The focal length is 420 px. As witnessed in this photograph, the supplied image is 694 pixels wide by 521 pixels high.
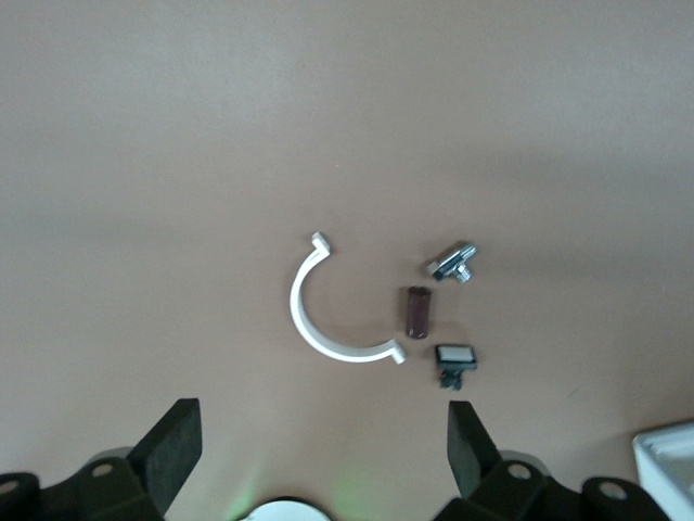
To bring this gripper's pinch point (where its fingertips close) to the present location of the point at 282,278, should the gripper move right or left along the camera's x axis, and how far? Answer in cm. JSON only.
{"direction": "left", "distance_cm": 7.7}

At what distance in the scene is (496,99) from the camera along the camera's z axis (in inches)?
17.82

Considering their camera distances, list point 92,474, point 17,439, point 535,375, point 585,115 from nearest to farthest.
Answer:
point 92,474, point 585,115, point 535,375, point 17,439

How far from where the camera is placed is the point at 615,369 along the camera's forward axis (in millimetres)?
558

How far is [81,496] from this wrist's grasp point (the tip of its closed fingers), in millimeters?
86

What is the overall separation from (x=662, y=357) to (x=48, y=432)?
89.6cm

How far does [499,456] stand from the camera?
11.7 centimetres

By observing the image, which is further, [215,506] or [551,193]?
[215,506]

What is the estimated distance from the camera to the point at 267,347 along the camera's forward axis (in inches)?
22.62

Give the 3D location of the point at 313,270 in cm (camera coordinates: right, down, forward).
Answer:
(-4.6, 0.7, 53.3)

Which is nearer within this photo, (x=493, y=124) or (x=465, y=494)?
(x=465, y=494)

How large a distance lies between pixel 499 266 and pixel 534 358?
5.66 inches

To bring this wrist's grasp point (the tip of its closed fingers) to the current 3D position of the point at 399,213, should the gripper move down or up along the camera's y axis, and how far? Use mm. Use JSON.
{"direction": "up", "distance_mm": 124}

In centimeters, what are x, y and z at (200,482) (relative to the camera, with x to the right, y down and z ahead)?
(-24.1, 34.7, 66.7)

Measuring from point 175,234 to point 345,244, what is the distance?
0.214m

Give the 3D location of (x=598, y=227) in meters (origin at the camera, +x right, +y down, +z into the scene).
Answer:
(0.293, -0.045, 0.495)

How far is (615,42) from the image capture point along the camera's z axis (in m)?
0.428

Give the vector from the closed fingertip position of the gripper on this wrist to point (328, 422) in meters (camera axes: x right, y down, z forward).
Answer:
(-0.022, 0.168, 0.449)

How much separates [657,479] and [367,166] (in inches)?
21.39

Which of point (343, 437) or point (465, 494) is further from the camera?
point (343, 437)

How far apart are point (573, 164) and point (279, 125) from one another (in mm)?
335

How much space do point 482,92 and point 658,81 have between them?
18.3 centimetres

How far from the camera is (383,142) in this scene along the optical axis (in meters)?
0.474

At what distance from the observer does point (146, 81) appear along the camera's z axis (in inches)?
18.31

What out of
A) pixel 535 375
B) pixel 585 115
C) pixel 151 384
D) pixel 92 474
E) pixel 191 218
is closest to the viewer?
pixel 92 474

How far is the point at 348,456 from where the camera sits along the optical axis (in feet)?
2.075

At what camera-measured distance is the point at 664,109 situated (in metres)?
0.448
